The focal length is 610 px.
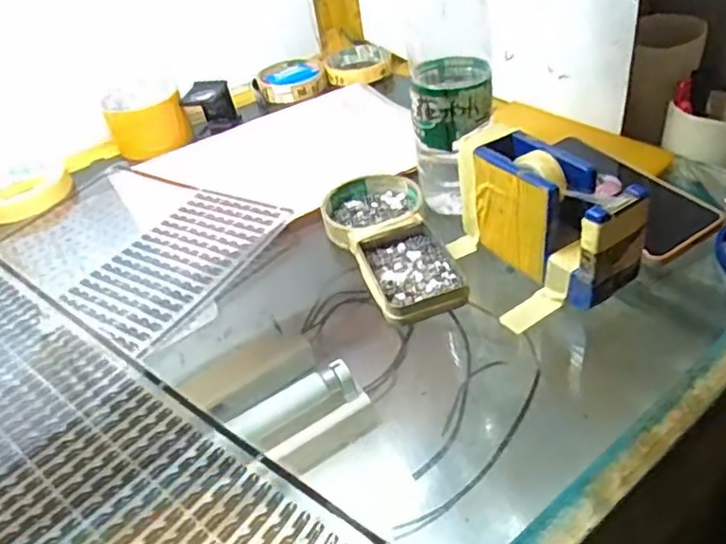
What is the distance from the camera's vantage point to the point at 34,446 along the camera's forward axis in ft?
1.251

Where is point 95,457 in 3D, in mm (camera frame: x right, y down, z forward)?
(-154, 107, 368)

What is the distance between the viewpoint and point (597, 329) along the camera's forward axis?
1.974 ft

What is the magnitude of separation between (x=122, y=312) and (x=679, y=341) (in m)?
0.523

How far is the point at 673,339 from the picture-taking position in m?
0.610

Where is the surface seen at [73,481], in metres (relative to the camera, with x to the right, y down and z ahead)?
(-0.161, 0.118, 0.357)

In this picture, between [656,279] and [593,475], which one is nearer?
[593,475]

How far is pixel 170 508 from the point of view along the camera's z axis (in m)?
0.334

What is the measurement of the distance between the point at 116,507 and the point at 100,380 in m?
0.102

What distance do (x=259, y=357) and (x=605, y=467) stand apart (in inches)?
14.78

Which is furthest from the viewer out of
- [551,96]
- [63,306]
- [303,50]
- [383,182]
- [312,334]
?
[303,50]

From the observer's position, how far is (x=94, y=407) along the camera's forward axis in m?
0.399

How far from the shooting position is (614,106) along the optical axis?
549 mm

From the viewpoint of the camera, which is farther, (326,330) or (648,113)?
(326,330)

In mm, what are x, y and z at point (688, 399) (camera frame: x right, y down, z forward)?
(186, 73, 337)

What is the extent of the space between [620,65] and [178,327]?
426 mm

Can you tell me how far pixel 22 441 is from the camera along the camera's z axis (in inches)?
15.21

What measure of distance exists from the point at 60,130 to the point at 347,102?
12.28 inches

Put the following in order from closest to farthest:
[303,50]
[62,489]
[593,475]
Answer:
[593,475]
[62,489]
[303,50]

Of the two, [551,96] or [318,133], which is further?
[318,133]

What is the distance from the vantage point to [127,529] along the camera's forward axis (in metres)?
0.328

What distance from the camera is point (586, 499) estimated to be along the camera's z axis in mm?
305

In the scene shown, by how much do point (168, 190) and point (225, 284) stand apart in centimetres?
16.9
